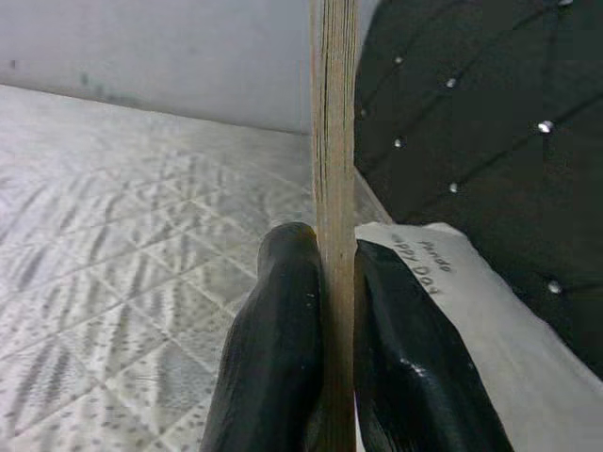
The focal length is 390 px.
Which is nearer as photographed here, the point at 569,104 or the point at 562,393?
the point at 562,393

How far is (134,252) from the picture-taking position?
65.8cm

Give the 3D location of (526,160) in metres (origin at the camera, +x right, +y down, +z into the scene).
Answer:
(0.358, -0.104, 0.619)

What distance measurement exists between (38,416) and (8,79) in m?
1.140

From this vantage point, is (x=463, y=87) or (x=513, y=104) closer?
(x=513, y=104)

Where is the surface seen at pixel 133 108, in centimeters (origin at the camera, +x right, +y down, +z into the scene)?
(-54.8, -36.9, 120.9)

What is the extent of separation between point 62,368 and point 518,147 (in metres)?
0.737

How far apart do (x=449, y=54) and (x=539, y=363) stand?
0.667 m

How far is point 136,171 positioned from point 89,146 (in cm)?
16.2

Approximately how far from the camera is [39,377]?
443 mm

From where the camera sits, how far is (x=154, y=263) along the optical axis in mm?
648

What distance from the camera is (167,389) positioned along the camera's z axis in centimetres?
46.8

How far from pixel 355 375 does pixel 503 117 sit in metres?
0.721

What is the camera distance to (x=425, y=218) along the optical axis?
2.795 feet

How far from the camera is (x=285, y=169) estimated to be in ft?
3.583

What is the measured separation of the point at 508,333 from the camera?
0.442 meters

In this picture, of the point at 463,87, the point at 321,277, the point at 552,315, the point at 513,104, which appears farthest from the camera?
the point at 463,87

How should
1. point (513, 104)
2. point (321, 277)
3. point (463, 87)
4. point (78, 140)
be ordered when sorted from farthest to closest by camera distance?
point (78, 140)
point (463, 87)
point (513, 104)
point (321, 277)

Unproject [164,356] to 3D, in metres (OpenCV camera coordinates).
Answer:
(-0.188, 0.175, 0.506)

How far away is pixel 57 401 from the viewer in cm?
42.6

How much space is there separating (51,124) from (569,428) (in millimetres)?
1186

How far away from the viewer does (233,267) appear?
0.689 m

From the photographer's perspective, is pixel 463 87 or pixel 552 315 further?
pixel 463 87
